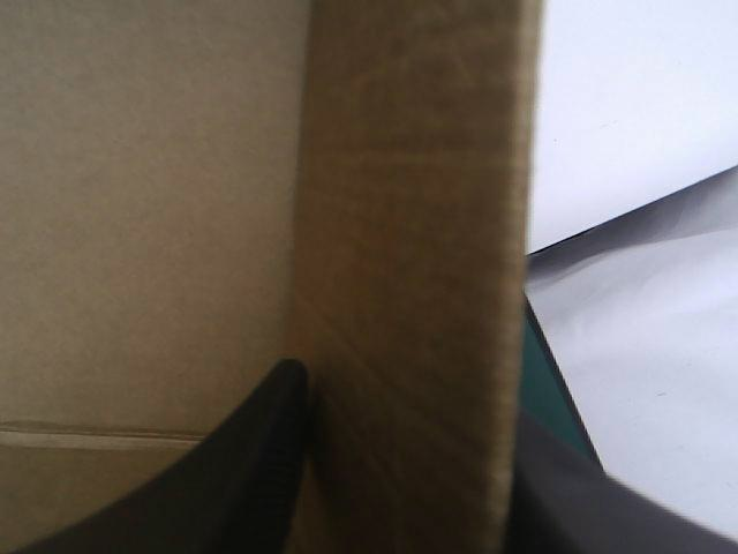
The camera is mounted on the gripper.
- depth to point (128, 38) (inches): 5.7
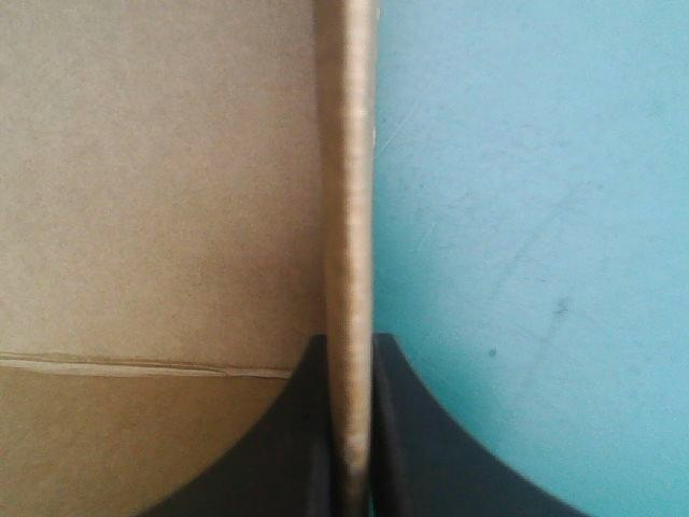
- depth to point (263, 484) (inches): 2.6
